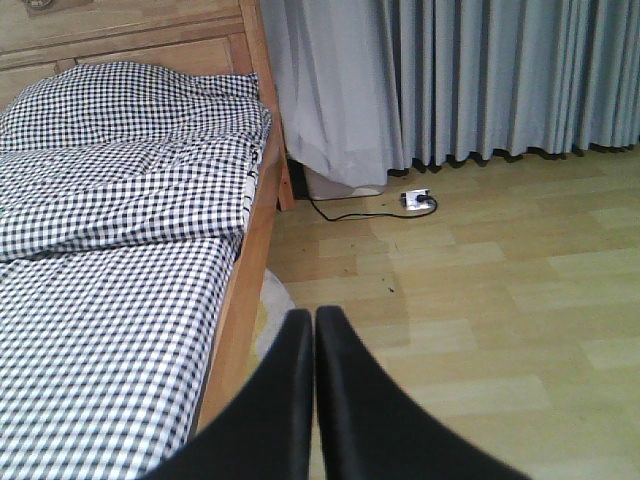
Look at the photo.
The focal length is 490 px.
From the viewpoint of this photo, pixel (405, 338) is 1.39 meters away.
From the viewpoint of this photo, pixel (618, 98) is 2.07 meters away.
From the lens, pixel (616, 176) is about 2.00 meters away.
In camera coordinates, pixel (238, 106) has a depth of 1.70 meters.
Straight-line distance, pixel (616, 176) to pixel (432, 218): 0.77 meters.
The camera's distance to pixel (432, 218) comes out to 1.93 meters.
Looking through the camera, pixel (254, 40) is about 1.79 meters away.
